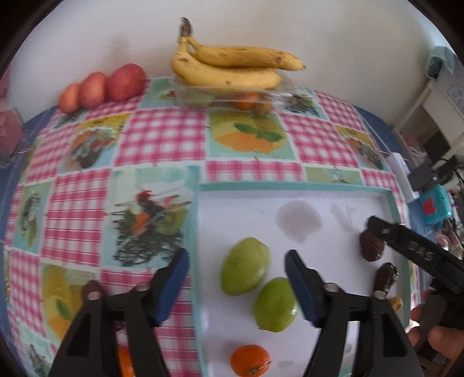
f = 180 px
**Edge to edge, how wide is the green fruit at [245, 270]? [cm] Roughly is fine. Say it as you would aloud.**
four centimetres

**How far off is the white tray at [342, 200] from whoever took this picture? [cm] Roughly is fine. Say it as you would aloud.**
twenty-one centimetres

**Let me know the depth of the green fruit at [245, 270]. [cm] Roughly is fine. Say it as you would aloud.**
thirteen centimetres

